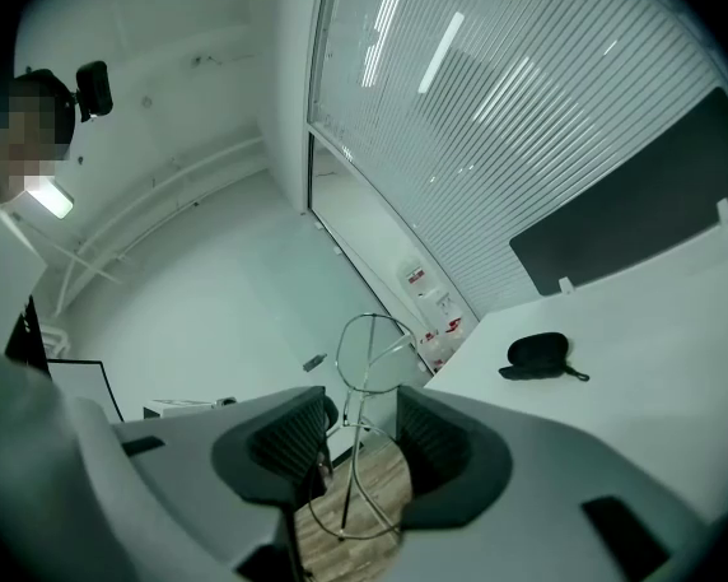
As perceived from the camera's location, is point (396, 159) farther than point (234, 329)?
No

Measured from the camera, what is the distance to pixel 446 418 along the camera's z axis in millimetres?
67

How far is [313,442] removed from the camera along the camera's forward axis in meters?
0.092

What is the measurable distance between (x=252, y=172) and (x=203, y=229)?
971mm

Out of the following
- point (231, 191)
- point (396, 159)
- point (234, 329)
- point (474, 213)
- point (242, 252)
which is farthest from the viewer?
point (231, 191)

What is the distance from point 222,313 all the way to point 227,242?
0.734 metres

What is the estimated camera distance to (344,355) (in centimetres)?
156.1

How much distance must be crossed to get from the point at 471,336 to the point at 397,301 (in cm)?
134.7

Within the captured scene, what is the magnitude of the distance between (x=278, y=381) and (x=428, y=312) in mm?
1600

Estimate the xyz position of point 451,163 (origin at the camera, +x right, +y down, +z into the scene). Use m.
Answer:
(0.315, -0.458, 0.588)

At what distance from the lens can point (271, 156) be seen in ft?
6.007

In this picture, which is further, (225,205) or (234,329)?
(225,205)

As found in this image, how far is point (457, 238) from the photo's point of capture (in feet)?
2.455

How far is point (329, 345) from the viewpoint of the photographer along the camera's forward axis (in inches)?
61.31

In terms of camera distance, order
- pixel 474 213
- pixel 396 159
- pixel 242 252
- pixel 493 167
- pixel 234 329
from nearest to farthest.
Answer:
pixel 493 167 → pixel 474 213 → pixel 396 159 → pixel 234 329 → pixel 242 252

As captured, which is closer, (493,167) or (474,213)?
(493,167)

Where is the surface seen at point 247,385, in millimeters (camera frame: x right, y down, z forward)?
(-950, 770, 1327)

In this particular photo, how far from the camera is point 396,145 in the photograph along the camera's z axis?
28.30 inches

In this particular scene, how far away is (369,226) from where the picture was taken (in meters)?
2.322

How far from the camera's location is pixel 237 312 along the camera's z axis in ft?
4.858

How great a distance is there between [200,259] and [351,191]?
200.7 cm

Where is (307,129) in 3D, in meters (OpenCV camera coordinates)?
(-0.395, -1.151, 1.101)

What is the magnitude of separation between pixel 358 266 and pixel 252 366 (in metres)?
1.380
